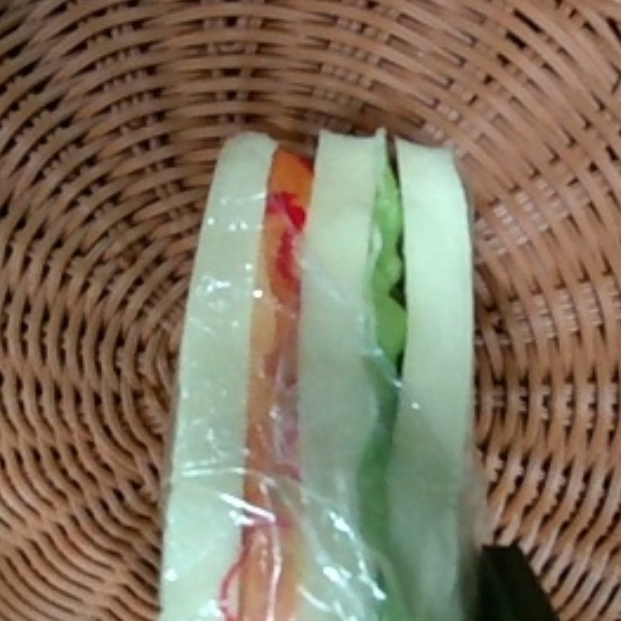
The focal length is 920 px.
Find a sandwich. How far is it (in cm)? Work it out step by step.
Position in the image: (319, 449)
Endpoints: (172, 440), (472, 447)
Size in the image = √((472 - 172)² + (447 - 440)²) = 300 px
Physical size ≈ 5.0 cm
Depth = focal length × physical size / size in the image = 920 × 5.0 / 300 = 15.3 cm
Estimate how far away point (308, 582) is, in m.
0.139
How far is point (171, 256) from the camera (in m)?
0.207
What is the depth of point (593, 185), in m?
0.191
